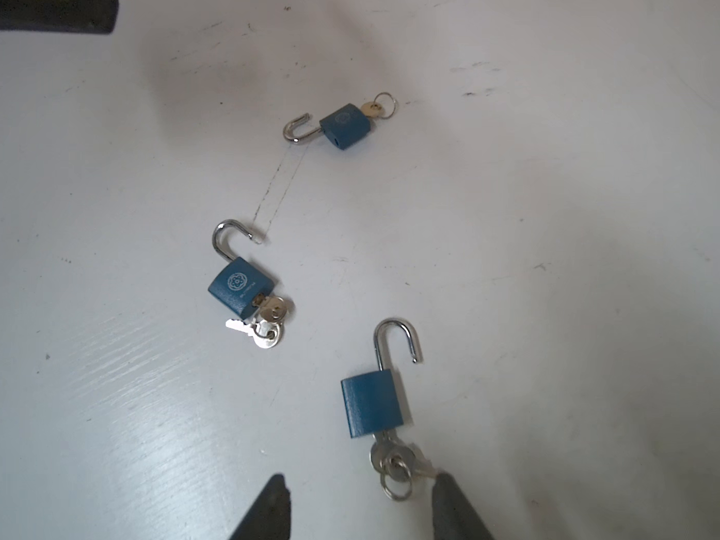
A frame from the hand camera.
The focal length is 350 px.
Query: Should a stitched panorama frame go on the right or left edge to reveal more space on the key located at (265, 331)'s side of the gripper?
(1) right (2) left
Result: 2
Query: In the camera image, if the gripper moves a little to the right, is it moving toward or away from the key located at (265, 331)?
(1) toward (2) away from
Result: 2
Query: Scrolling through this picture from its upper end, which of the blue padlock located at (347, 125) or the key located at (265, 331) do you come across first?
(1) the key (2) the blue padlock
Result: 2
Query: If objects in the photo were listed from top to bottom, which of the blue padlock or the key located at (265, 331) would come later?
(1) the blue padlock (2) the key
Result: 2
